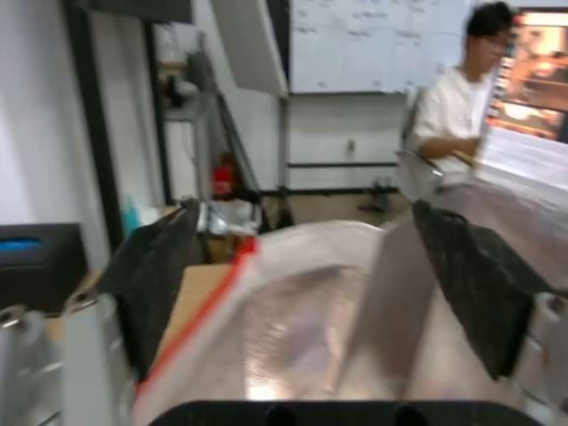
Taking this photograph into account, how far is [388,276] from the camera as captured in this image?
0.241 metres

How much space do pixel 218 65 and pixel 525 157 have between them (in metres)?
2.665

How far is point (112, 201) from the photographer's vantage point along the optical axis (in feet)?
2.445

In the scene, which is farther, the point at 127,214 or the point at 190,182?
the point at 190,182

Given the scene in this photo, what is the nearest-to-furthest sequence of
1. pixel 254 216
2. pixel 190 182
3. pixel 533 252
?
pixel 533 252
pixel 190 182
pixel 254 216

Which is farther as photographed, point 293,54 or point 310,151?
point 310,151

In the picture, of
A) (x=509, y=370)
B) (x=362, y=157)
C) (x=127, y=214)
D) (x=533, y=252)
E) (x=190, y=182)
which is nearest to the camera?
(x=509, y=370)

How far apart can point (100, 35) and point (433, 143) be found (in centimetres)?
157.9

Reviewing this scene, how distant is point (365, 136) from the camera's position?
292.4 centimetres

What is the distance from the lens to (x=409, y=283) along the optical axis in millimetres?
257

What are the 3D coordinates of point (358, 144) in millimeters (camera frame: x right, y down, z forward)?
(751, -515, 2936)

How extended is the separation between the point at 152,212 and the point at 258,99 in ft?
5.705

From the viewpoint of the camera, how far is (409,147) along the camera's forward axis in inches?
70.40

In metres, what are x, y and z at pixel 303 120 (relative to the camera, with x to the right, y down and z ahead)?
(0.178, -0.657, 2.790)

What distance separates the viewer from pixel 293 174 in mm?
2919

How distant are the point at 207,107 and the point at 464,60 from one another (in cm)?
177.6

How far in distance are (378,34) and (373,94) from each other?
379 mm

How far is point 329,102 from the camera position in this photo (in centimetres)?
276.2

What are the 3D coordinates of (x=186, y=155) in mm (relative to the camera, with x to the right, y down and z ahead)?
(-586, -246, 1704)

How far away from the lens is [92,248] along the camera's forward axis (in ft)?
2.672

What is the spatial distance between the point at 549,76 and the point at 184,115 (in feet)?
5.399

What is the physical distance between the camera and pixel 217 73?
102.49 inches

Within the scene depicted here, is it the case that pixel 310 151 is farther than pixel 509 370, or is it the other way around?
pixel 310 151
